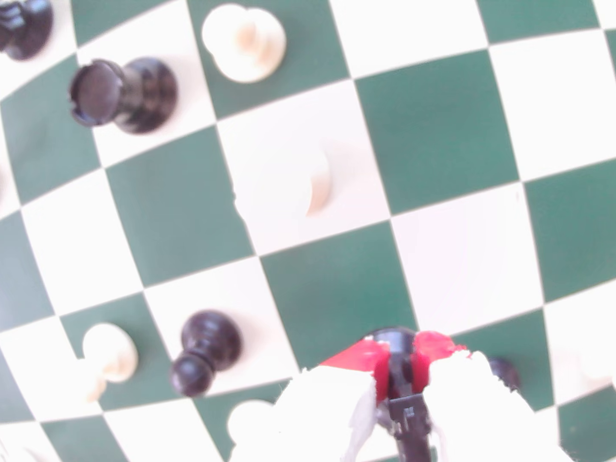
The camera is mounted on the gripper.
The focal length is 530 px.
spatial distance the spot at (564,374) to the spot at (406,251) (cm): 6.6
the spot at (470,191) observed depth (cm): 13.4
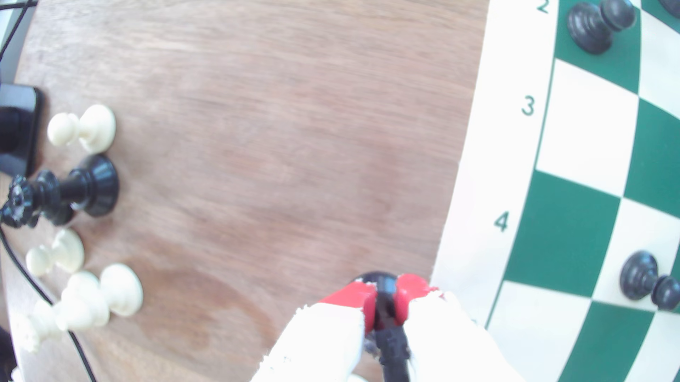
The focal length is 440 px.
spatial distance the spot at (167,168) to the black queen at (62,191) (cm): 4.3
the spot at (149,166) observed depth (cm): 14.1
